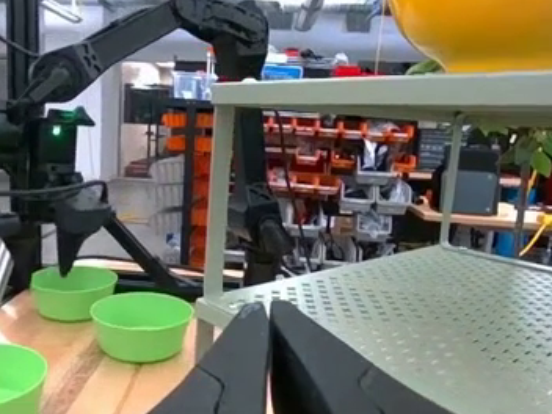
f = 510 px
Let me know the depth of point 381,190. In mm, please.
Roughly 2713 mm from the viewpoint.
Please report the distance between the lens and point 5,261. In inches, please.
About 27.5 in from the camera.
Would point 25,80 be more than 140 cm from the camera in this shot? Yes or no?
no
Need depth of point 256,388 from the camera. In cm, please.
Looks like 6.6 cm.
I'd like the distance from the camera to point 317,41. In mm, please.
Depth: 5081 mm.
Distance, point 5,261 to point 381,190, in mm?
Estimated: 2226 mm.
